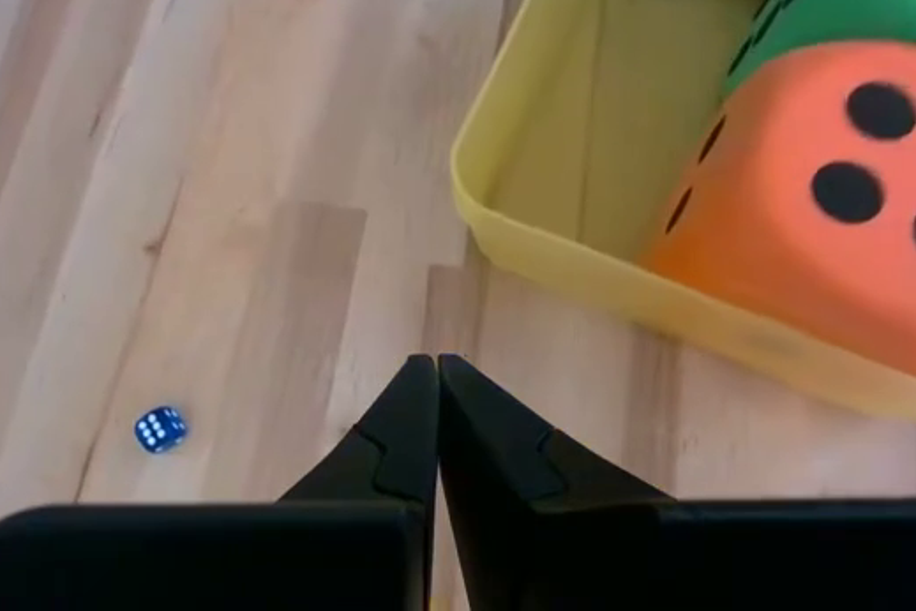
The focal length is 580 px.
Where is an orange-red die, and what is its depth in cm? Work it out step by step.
Position in the image: (835, 186)
Opposite edges: (797, 326), (907, 44)
Apparent span = sqrt((907 - 797)**2 + (326 - 44)**2) = 303 px
Physical span ~ 8.2 cm
Distance = focal length * physical span / apparent span = 580 * 8.2 / 303 = 15.7 cm
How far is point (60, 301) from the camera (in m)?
0.254
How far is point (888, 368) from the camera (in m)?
0.148
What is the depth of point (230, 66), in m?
0.277
